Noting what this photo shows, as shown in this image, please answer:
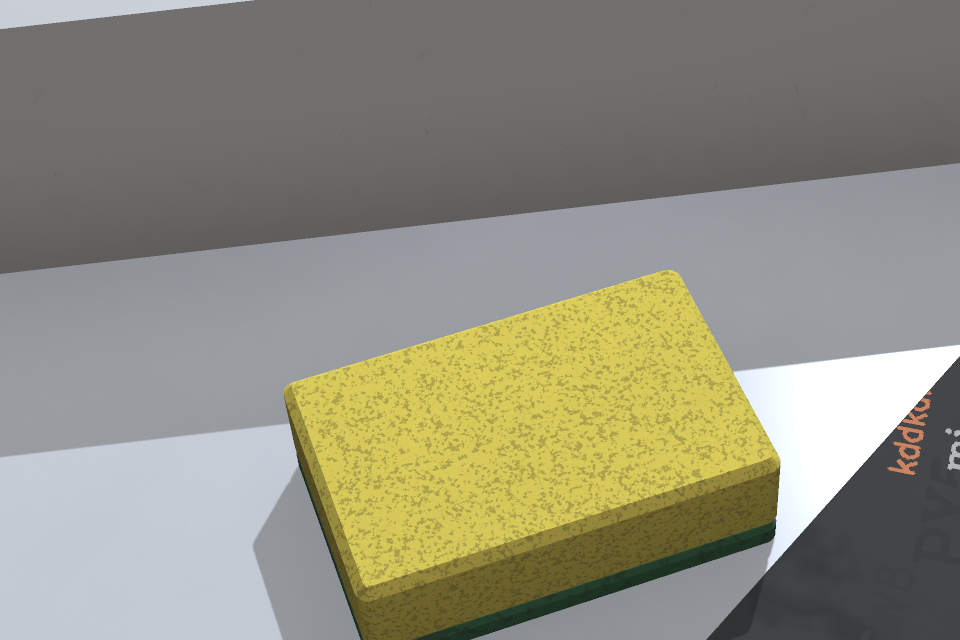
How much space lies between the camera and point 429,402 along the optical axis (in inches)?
17.09

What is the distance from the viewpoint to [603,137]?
0.488 meters

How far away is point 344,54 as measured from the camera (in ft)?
1.513

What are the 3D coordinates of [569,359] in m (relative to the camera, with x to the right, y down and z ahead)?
(0.019, 0.008, 0.439)

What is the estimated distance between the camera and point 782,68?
1.565 feet

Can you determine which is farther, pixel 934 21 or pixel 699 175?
pixel 699 175

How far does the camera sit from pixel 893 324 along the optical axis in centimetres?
47.5

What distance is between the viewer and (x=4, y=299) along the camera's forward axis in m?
0.498

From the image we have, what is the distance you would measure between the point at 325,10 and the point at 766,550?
0.483 feet

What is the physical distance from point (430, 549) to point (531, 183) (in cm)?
11.8

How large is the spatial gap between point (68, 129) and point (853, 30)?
176 millimetres

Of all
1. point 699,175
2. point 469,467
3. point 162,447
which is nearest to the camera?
point 469,467

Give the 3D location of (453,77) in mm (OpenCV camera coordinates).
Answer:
(-6, -54, 469)

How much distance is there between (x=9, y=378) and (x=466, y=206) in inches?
4.46

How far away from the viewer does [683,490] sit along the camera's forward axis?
1.367 ft

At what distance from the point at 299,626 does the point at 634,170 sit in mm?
138

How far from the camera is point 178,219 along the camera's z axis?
49.5cm

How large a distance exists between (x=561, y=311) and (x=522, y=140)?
56 mm

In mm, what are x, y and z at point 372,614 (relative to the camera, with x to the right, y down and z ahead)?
(-21, 57, 410)

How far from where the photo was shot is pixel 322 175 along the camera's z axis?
489 mm

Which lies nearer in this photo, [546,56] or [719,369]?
[719,369]

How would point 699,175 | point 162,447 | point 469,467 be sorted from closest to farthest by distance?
point 469,467 → point 162,447 → point 699,175
